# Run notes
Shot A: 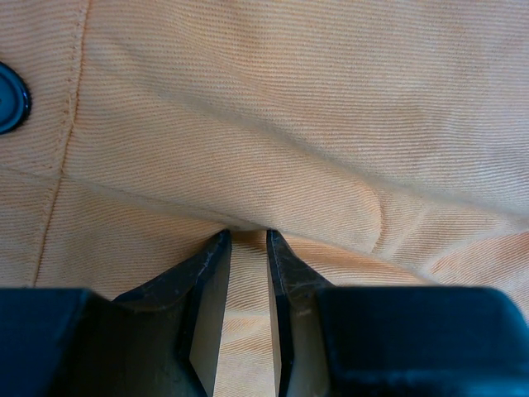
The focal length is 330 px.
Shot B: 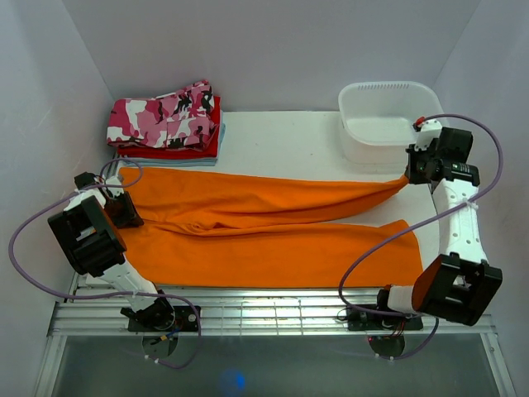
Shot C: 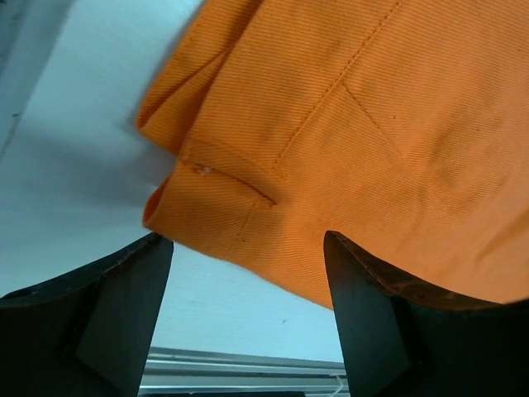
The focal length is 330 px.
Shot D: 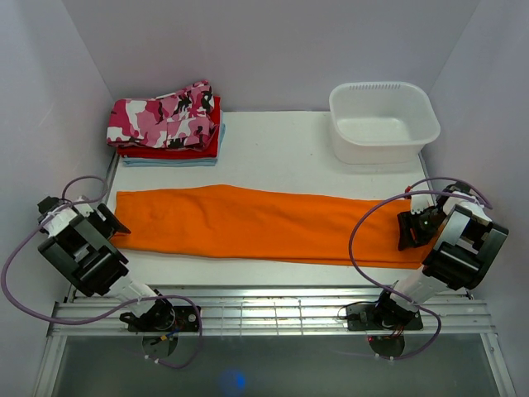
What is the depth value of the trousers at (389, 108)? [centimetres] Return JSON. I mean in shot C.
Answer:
{"estimate_cm": 15.6}
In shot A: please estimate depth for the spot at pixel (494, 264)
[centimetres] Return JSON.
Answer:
{"estimate_cm": 20.2}
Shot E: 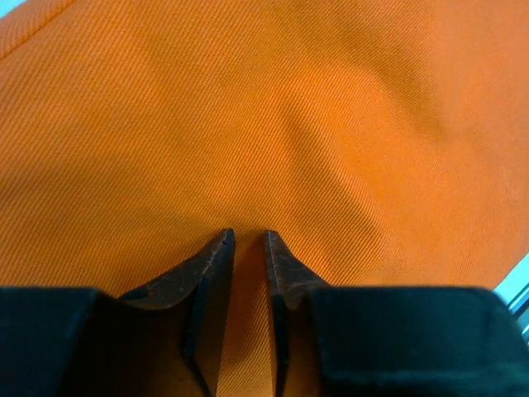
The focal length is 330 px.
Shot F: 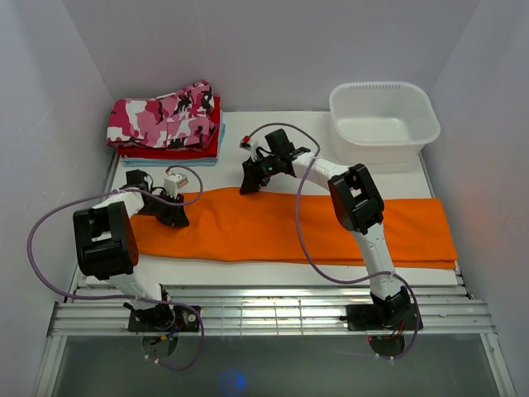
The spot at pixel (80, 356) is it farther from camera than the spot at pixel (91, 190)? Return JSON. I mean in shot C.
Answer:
{"estimate": false}
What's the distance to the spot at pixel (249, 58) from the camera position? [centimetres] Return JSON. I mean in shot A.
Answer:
{"estimate_cm": 11.0}
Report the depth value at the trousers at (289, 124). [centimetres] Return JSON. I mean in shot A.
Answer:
{"estimate_cm": 12.2}
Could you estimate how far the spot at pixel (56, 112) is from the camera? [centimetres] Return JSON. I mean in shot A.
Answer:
{"estimate_cm": 10.7}
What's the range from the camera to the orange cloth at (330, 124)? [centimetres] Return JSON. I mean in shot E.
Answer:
{"estimate_cm": 14.4}
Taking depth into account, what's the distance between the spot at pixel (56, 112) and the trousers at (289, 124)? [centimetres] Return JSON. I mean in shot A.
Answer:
{"estimate_cm": 8.0}
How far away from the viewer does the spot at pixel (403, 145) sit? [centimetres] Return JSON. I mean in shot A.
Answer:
{"estimate_cm": 13.6}
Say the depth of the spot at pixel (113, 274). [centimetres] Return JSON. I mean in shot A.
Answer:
{"estimate_cm": 14.4}
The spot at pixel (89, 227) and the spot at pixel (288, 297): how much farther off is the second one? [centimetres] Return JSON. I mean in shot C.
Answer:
{"estimate_cm": 9.4}
